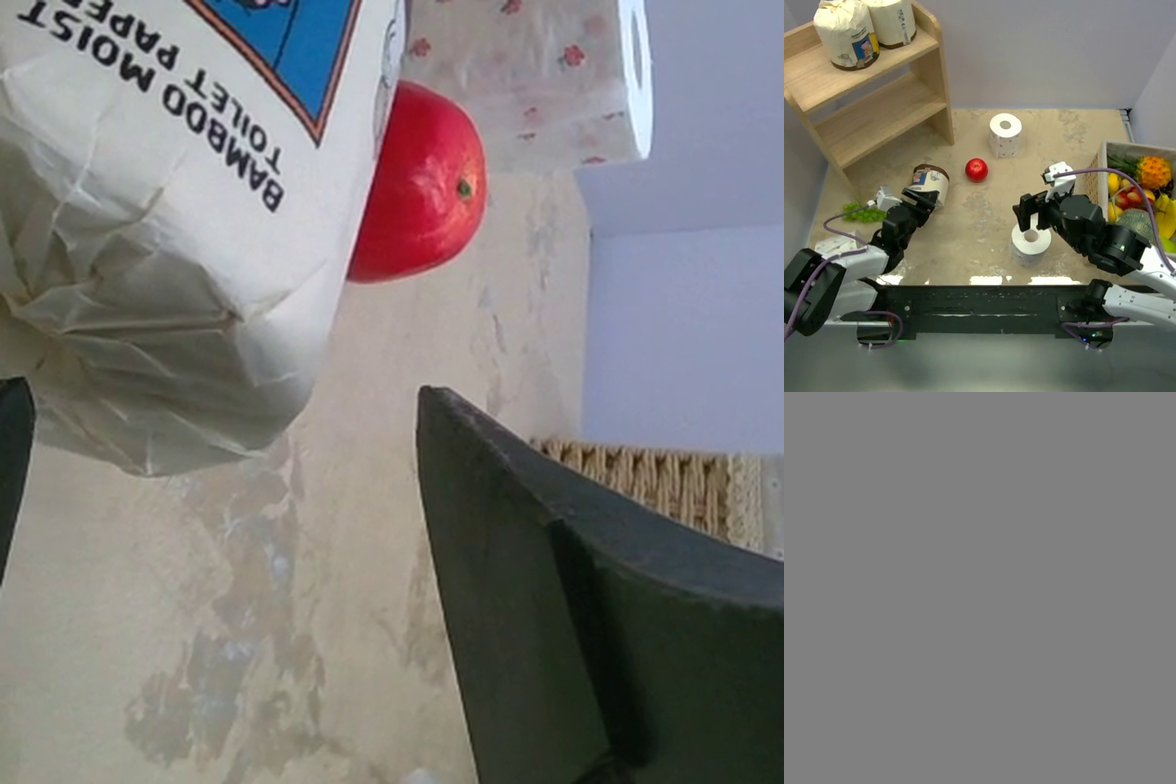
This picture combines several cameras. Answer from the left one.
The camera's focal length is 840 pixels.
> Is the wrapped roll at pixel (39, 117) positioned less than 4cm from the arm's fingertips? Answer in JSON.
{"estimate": false}
